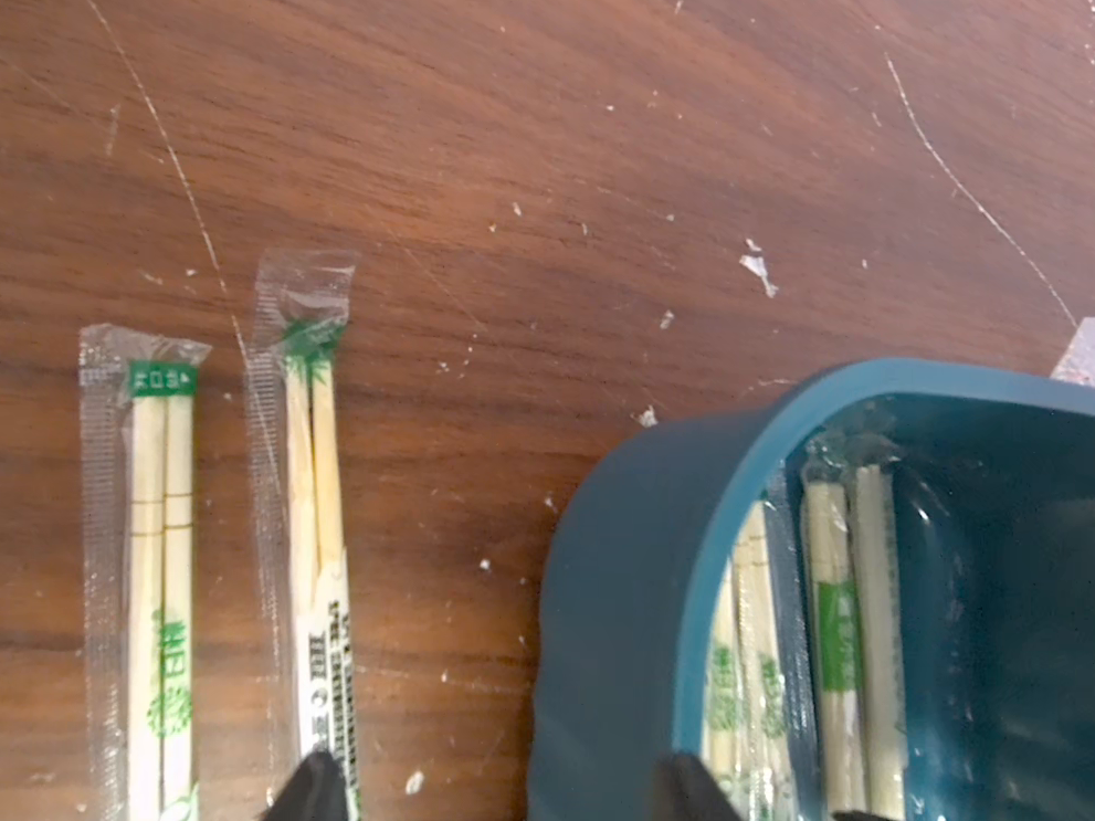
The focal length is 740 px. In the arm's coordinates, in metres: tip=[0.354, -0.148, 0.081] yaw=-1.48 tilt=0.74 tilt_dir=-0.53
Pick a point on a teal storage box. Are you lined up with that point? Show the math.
Teal storage box: at (1062, 695)
Spot straight below the gripper: (353, 648)
Offset right in the image ≈ 0.187 m
Offset up in the image ≈ -0.028 m
Image right, in the arm's axes = (cos(yaw), sin(yaw)) = (cos(-1.48), sin(-1.48)) = (0.091, -0.996)
Image up, in the arm's axes = (-sin(yaw), cos(yaw)) = (0.996, 0.091)
Move = offset right × image right + offset up × image up = 0.187 × (0.091, -0.996) + (-0.028) × (0.996, 0.091) = (-0.011, -0.189) m
Goal = tip + move = (0.354, -0.148) + (-0.011, -0.189) = (0.343, -0.337) m
Distance to move = √((-0.011)² + (-0.189)²) = 0.189 m
Lined up (within 0.02 m)? 0.189 ≥ 0.02, so no
